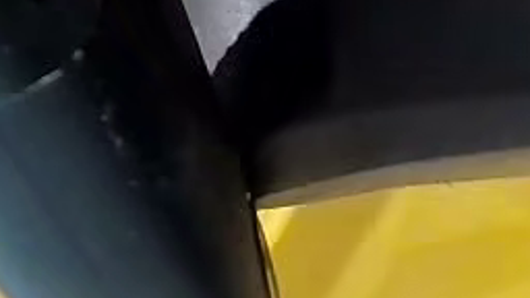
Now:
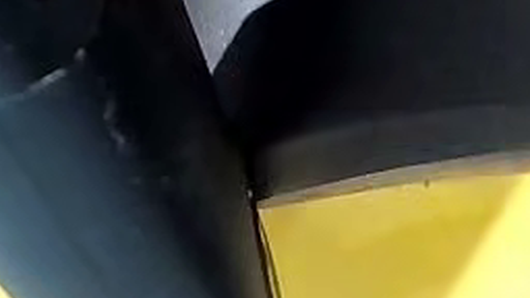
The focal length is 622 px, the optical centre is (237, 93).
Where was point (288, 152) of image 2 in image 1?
on the gripper
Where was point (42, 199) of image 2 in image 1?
on the gripper
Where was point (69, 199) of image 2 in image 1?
on the gripper
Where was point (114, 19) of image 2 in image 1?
on the gripper
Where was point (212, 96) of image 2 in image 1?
on the gripper
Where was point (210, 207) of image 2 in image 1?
on the gripper
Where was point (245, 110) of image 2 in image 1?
on the gripper
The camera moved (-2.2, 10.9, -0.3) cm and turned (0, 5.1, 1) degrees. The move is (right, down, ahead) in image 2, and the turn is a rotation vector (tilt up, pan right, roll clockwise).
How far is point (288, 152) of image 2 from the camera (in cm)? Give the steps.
In image 1: it moves with the camera, so can't triangulate
Depth ≈ 8.9 cm
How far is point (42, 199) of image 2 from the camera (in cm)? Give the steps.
In image 1: it moves with the camera, so can't triangulate
Depth ≈ 6.4 cm
